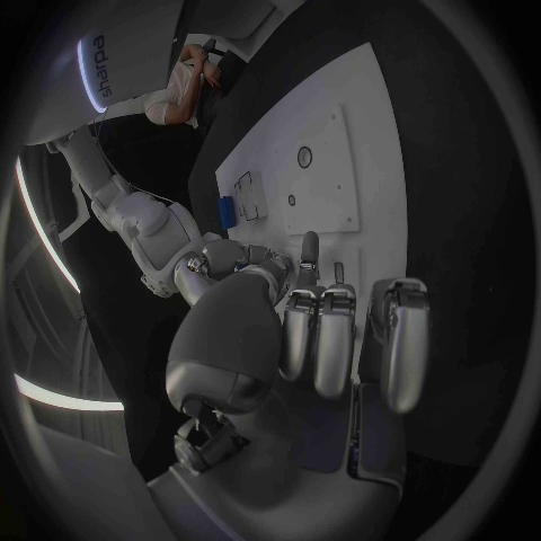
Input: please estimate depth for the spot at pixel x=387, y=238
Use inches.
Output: 5.1 inches.
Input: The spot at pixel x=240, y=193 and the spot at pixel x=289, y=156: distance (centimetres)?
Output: 12.5 centimetres.
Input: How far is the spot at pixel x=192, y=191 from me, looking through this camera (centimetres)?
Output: 54.7 centimetres.
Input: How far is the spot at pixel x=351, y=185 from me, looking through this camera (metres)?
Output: 0.136 metres.
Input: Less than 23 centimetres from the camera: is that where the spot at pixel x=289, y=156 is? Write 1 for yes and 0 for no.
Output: 1
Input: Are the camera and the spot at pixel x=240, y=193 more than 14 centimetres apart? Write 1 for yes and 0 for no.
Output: 1
